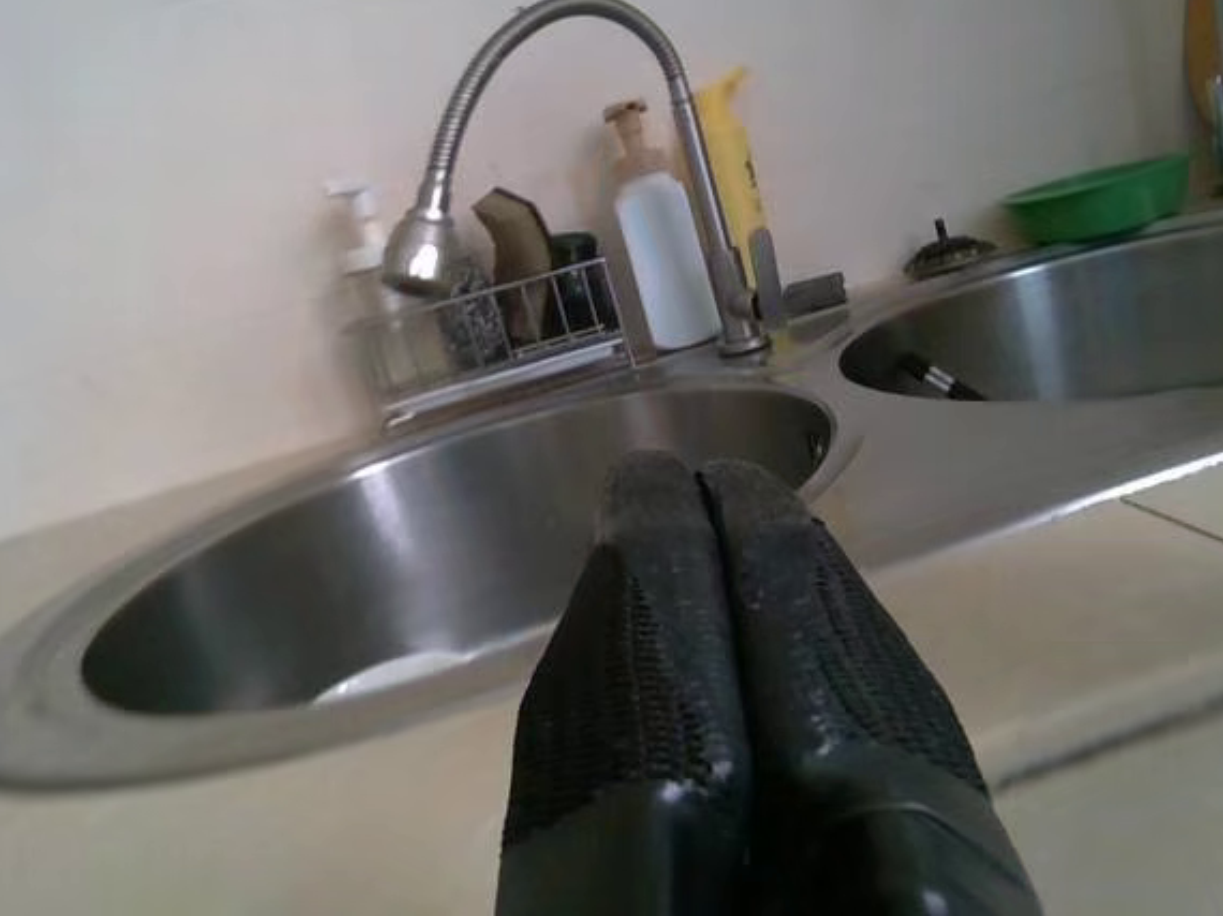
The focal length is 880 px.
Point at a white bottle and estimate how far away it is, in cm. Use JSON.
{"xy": [666, 256], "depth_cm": 64.3}
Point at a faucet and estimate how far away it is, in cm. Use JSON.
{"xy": [421, 245], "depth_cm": 43.7}
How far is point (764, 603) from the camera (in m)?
0.068
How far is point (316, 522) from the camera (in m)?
0.555
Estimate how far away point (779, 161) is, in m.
0.711
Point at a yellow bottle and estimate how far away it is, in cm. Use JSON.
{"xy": [728, 138], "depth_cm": 65.8}
